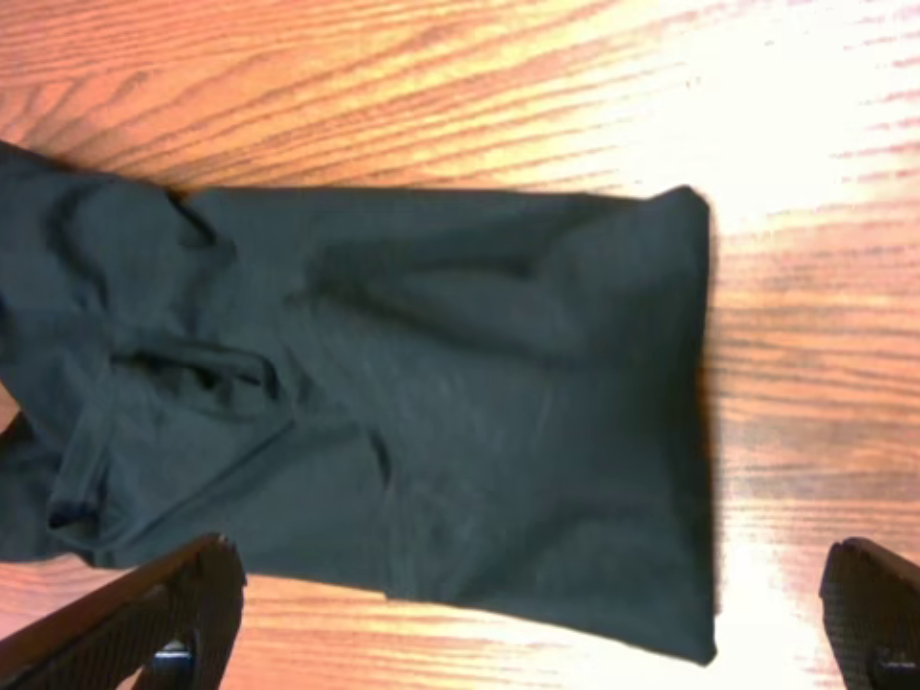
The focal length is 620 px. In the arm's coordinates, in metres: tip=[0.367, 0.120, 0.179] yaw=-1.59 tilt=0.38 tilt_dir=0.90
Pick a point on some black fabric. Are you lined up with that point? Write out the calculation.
Black fabric: pixel (359, 376)
Going straight down, the gripper lands at: (663, 344)
Error right in the picture ≈ -0.139 m
Error up in the picture ≈ -0.022 m
Picture right, in the arm's axes = (cos(yaw), sin(yaw)) = (cos(-1.59), sin(-1.59)) = (-0.019, -1.000)
Picture up, in the arm's axes = (-sin(yaw), cos(yaw)) = (1.000, -0.019)
Move = error right × picture right + error up × picture up = -0.139 × (-0.019, -1.000) + (-0.022) × (1.000, -0.019) = (-0.019, 0.139) m
Target = tip + move = (0.367, 0.120) + (-0.019, 0.139) = (0.348, 0.259) m
Length of the move = √((-0.019)² + 0.139²) = 0.140 m
Lined up (within 0.02 m)? 0.140 ≥ 0.02, so no
